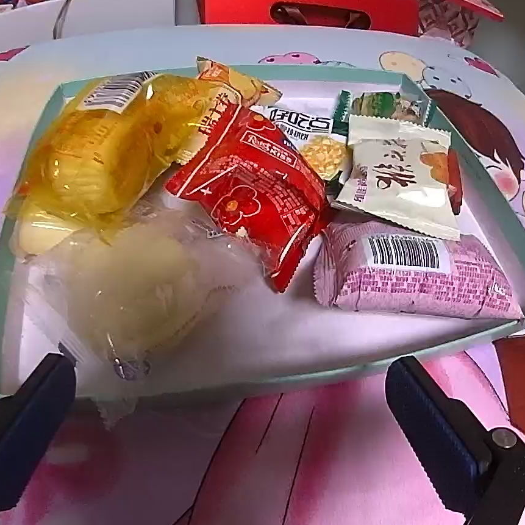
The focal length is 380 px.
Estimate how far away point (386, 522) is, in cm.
11.7
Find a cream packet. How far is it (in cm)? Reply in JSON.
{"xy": [397, 177], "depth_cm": 16.5}
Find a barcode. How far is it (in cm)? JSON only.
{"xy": [409, 253], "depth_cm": 14.6}
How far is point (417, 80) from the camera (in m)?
0.313
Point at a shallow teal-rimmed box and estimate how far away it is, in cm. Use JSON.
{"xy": [342, 372], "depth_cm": 13.7}
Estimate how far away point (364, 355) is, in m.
0.164
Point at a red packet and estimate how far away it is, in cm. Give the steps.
Position in the image: (252, 189)
Edge pixels: (205, 143), (311, 239)
Size in pixels = √((311 - 205)² + (239 - 143)²) = 143 px
Physical size ≈ 6.7 cm
Depth = focal length × physical size / size in pixels = 380 × 6.7 / 143 = 17.8 cm
